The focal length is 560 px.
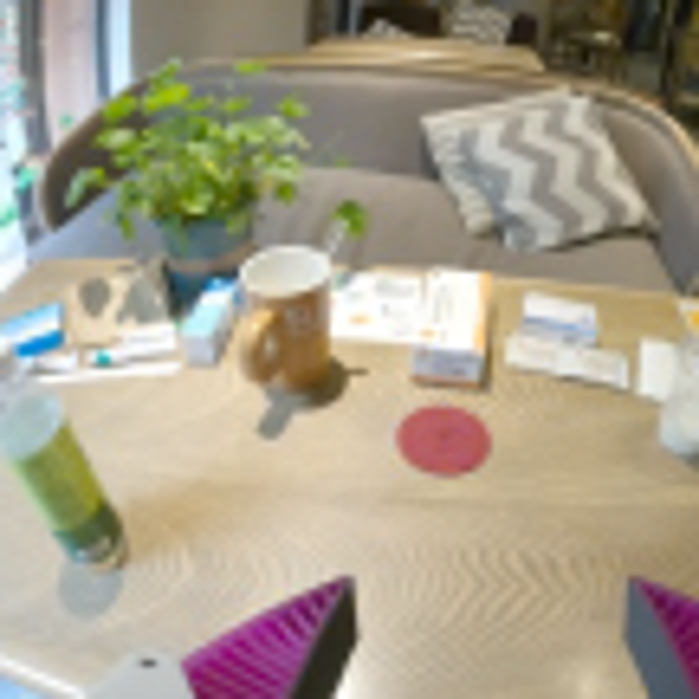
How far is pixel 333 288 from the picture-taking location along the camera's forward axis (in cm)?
75.9

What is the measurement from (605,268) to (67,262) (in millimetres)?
1149

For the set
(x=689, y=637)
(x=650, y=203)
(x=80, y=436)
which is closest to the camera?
(x=689, y=637)

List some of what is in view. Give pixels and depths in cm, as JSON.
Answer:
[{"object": "potted plant", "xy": [197, 158], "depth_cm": 62.0}, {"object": "green bottle", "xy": [67, 475], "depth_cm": 37.3}, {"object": "red coaster", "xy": [443, 443], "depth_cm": 53.7}, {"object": "round wooden table", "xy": [417, 559], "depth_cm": 43.7}, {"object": "white container", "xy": [695, 398], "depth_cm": 47.1}, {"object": "cup", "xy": [288, 300], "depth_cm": 51.8}]

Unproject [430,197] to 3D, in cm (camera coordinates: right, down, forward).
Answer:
(20.6, -41.4, 149.0)

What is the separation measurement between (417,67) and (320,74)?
0.944 ft

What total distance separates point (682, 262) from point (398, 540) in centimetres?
111.1

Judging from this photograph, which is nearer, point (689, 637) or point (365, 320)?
point (689, 637)

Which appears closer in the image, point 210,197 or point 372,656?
point 372,656

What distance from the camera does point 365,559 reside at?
0.439m

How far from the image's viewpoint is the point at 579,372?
61.0cm

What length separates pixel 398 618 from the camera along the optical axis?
396 millimetres

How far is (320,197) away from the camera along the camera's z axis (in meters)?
1.510

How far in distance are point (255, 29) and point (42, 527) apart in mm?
2835

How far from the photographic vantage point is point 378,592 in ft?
1.364

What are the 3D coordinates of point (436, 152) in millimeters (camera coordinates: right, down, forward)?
(216, -538, 1464)

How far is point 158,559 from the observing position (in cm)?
44.3

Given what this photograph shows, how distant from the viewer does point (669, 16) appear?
4.588 metres
